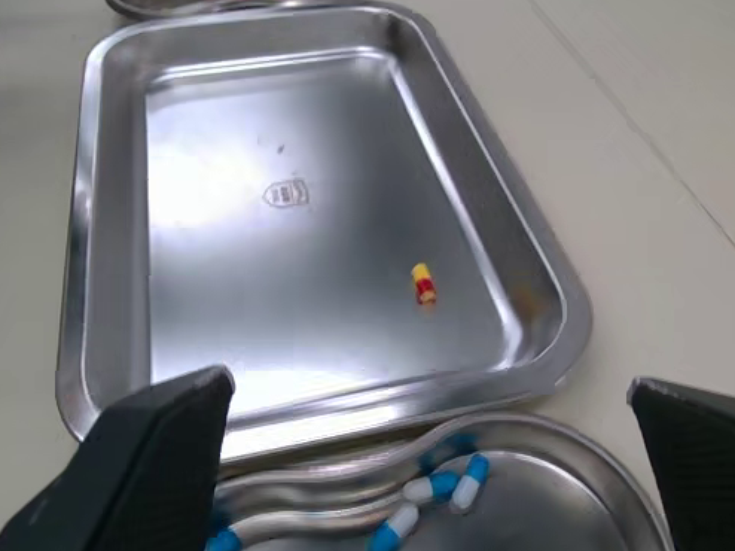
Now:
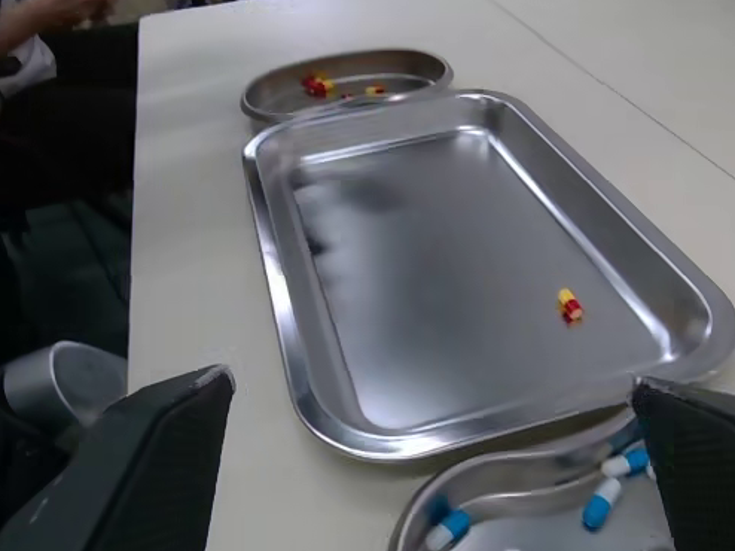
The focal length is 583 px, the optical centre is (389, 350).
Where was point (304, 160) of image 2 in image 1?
[166, 71]
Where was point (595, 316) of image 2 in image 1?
[449, 301]
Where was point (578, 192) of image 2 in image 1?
[464, 146]
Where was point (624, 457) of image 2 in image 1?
[428, 480]
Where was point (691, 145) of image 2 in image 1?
[615, 97]
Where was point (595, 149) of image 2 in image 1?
[507, 91]
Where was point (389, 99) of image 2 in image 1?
[282, 3]
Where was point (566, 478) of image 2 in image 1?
[362, 499]
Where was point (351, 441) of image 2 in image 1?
hidden
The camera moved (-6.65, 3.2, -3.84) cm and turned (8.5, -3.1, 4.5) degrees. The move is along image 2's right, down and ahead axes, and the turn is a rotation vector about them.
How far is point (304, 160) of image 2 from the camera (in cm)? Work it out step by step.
In image 1: (166, 71)
Lens distortion: small
Without the rotation = (166, 71) rotated by (-8.5, 3.1, -4.5) degrees = (196, 190)
Disparity in x = 196 − 304 = -108 px
Pixels from centre = 196 − 389 = -193 px
Depth = (focal length × move right − pixels from centre × move ahead) / disparity = (583 × (-6.65) − (-193) × (-3.84)) / (-108) = (-3876.95 − 741.12) / (-108) = -4618.07 / (-108) = 42.8 cm
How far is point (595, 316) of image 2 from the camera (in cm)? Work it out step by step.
In image 1: (449, 301)
Lens distortion: small
Without the rotation = (449, 301) rotated by (-8.5, 3.1, -4.5) degrees = (480, 382)
Disparity in x = 480 − 595 = -115 px
Pixels from centre = 480 − 389 = 91 px
Depth = (focal length × move right − pixels from centre × move ahead) / disparity = (583 × (-6.65) − 91 × (-3.84)) / (-115) = (-3876.95 − (-349.44)) / (-115) = -3527.51 / (-115) = 30.7 cm
